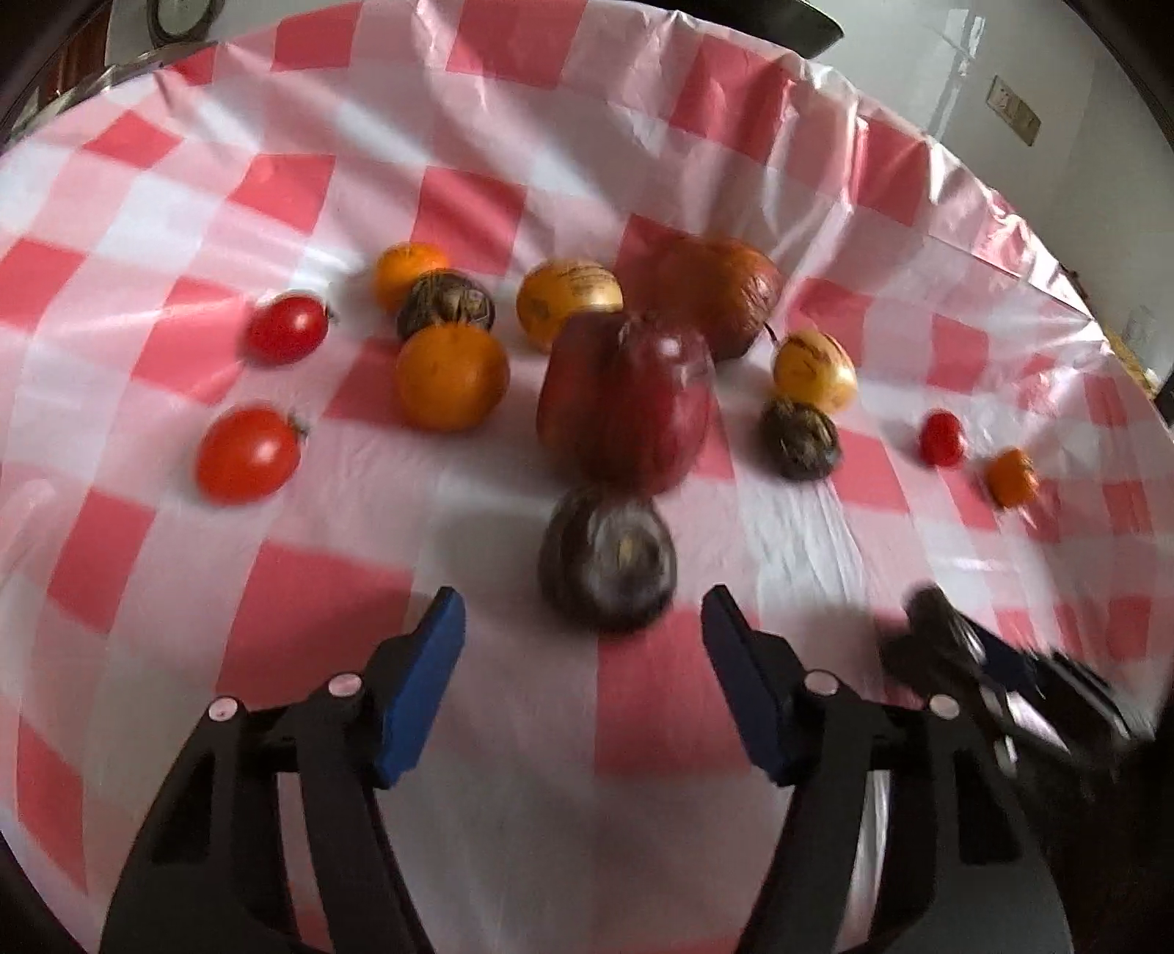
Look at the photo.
When handing tools across in bottom-to-top image order, which of the dark red wax apple or the dark round fruit at (607, 558) passes over last? The dark red wax apple.
Leaving out the nearer of the dark red wax apple and the brown-orange fruit at (723, 290) to the camera, is the dark red wax apple the one left? No.
